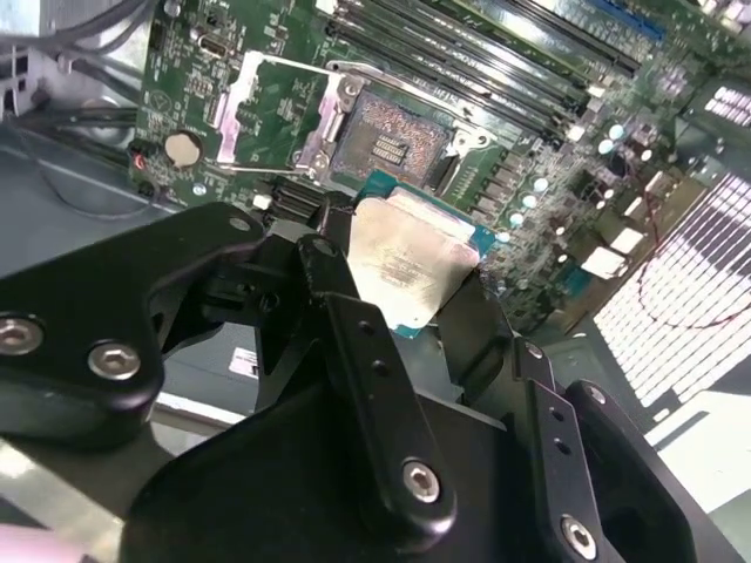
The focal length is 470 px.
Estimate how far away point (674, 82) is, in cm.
25.5
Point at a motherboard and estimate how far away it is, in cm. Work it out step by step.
Location: (530, 114)
Edge pixels: (133, 165), (674, 165)
Span in pixels = 674 − 133 = 541 px
Actual span ≈ 31.5 cm
Distance from the camera = focal length × actual span / span in pixels = 470 × 31.5 / 541 = 27.4 cm
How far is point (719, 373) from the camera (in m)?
0.21
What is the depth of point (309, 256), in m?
0.10
